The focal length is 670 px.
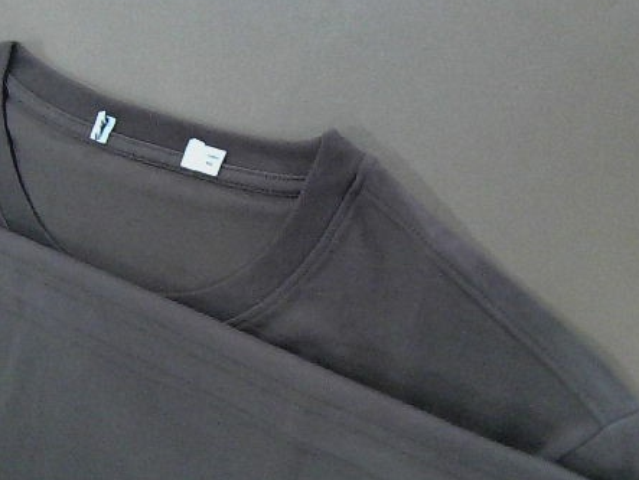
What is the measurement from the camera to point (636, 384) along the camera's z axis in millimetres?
248

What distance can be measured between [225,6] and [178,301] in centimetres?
13.2

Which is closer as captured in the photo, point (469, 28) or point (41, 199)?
point (469, 28)

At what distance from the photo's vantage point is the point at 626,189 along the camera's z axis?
24.6 cm

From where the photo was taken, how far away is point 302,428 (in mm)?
282

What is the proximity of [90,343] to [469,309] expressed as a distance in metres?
0.174

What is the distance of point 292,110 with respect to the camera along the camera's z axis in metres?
0.280

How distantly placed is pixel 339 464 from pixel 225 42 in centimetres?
18.6

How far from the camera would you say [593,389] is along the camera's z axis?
252 millimetres

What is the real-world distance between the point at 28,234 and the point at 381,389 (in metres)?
0.183

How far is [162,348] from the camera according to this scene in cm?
30.1

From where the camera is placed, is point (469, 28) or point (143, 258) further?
point (143, 258)

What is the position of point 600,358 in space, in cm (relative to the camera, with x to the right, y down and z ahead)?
(10.4, 4.4, 25.1)

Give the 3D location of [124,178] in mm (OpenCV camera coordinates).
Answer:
(-89, -28, 302)

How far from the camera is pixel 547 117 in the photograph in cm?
25.3

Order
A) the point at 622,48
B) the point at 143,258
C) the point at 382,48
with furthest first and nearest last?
the point at 143,258
the point at 382,48
the point at 622,48

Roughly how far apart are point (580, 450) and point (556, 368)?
3.1cm

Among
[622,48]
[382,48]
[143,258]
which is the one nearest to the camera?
[622,48]

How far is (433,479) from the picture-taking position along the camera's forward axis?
268 mm

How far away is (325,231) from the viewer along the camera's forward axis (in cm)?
27.8

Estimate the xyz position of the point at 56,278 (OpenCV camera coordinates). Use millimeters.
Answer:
(-125, 18, 314)

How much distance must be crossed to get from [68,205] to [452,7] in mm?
193

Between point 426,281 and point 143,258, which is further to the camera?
point 143,258
